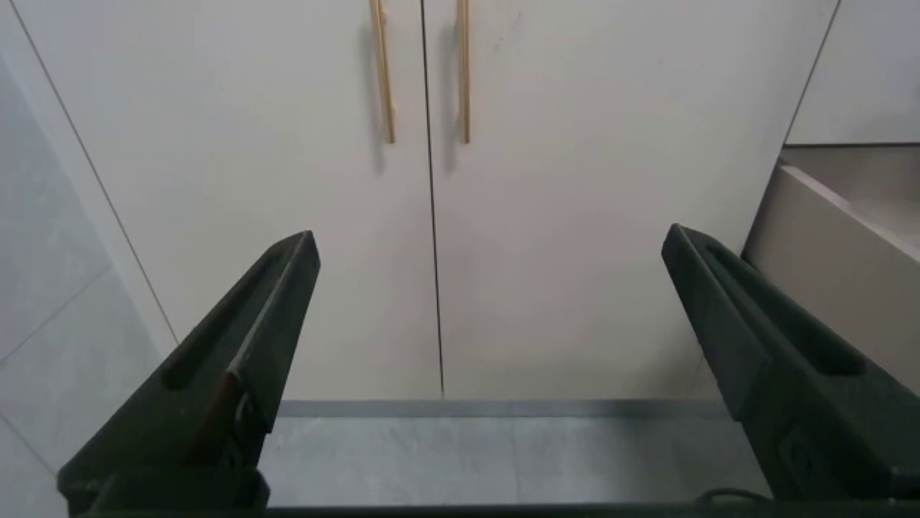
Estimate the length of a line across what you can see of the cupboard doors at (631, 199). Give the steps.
Actual size ≈ 39.7 cm
Edge pixels: (434, 199), (759, 199)
Size in pixels = 759 − 434 = 325 px
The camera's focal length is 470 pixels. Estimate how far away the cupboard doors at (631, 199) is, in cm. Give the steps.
Depth = focal length × actual size ÷ size in pixels = 470 × 39.7 ÷ 325 = 57.4 cm
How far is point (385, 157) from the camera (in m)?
0.53
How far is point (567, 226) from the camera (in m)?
0.59
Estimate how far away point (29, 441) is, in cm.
50.2
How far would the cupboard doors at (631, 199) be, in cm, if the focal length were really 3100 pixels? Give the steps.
Depth = focal length × actual size ÷ size in pixels = 3100 × 39.7 ÷ 325 = 378.7 cm
